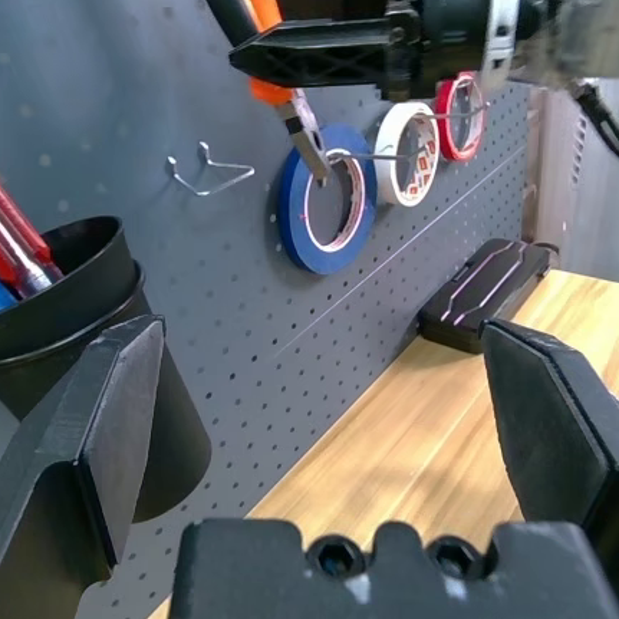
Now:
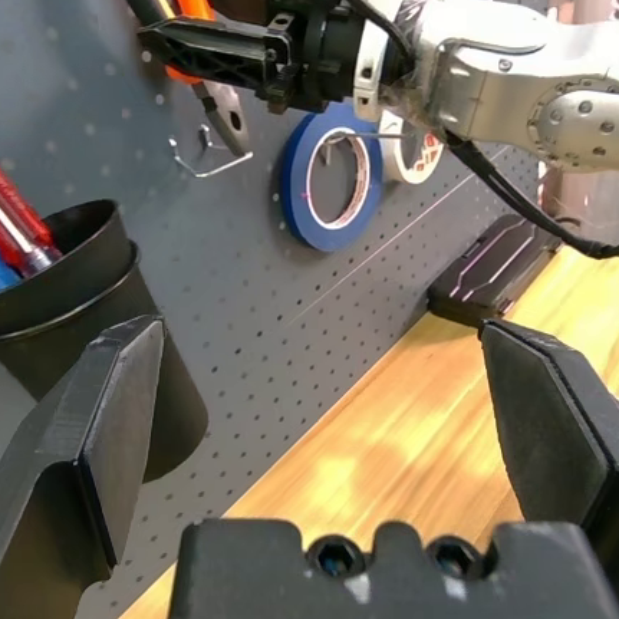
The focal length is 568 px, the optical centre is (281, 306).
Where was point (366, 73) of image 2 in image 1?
moved
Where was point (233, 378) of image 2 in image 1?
[228, 404]
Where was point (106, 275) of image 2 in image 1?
[114, 295]
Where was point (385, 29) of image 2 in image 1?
moved
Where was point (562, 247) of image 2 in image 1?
[549, 270]
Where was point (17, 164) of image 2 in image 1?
[9, 178]
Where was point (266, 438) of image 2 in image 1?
[259, 467]
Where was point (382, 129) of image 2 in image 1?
[378, 151]
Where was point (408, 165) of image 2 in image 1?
[402, 188]
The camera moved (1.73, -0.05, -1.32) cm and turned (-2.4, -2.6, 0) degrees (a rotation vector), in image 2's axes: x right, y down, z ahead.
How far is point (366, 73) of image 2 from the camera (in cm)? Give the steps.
In image 1: it moved, so can't triangulate
Depth by eye ≈ 26.7 cm
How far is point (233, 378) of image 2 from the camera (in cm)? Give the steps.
In image 1: (228, 404)
Lens distortion: small
Without the rotation = (228, 404) rotated by (2.4, 2.6, 0) degrees = (254, 379)
Parallax in x = 254 - 233 = 21 px
Pixels from centre = 254 - 281 = -27 px
Depth = (focal length * move right - pixels from centre * move ahead) / parallax = (568 * 1.73 - (-27) * (-1.32)) / 21 = (982.64 - 35.64) / 21 = 947 / 21 = 45.1 cm
